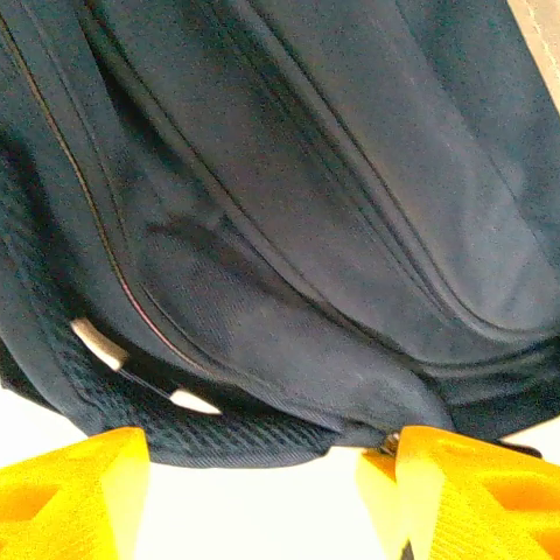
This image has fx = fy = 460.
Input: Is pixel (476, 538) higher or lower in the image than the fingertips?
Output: Lower.
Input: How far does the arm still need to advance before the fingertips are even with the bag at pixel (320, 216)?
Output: Approximately 56 mm.
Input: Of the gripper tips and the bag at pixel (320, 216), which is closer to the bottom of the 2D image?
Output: The gripper tips.
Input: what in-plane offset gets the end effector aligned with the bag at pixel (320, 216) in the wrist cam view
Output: Right: 13 mm and up: 32 mm.
